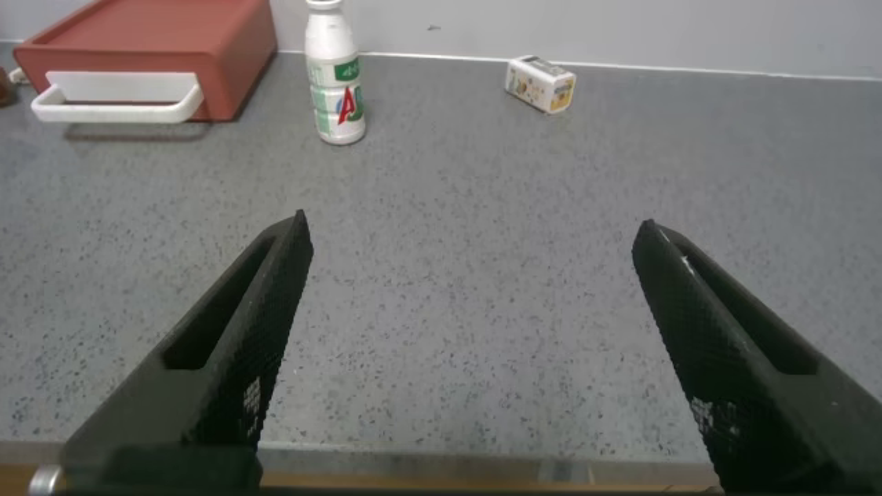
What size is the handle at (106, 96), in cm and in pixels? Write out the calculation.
Real span ≈ 15.6 cm
Edges: (37, 96), (203, 98)
Span in pixels = √((203 - 37)² + (98 - 96)²) = 166 px
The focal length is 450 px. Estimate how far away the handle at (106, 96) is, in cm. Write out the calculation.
Distance = focal length · real span / span in pixels = 450 · 15.6 / 166 = 42.3 cm
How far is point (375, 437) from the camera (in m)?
0.258
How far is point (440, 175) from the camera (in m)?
0.440
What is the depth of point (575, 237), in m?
0.381
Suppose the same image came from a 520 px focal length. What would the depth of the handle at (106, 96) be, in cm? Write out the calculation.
Distance = focal length · real span / span in pixels = 520 · 15.6 / 166 = 48.9 cm
